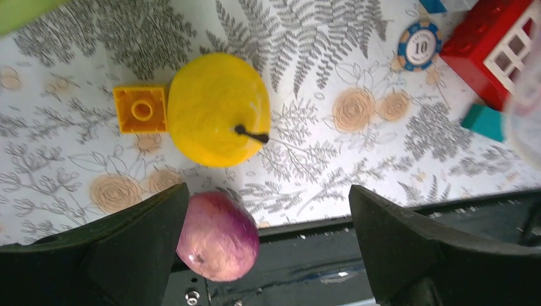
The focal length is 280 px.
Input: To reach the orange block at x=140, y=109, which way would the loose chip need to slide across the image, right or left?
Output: Left
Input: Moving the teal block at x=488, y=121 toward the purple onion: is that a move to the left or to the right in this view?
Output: Left
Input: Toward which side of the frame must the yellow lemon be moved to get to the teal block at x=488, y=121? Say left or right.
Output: Right
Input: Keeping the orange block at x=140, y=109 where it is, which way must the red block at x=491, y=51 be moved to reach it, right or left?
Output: Left
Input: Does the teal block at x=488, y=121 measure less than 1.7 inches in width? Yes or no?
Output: Yes
